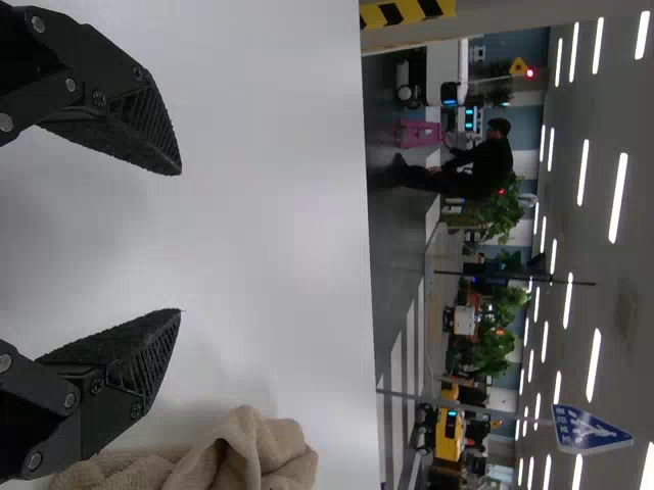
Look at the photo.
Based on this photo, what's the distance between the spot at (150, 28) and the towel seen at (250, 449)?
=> roughly 23.9 cm
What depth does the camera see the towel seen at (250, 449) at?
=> roughly 20.8 cm
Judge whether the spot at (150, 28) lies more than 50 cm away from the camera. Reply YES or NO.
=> NO
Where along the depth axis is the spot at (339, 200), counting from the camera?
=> roughly 51.5 cm
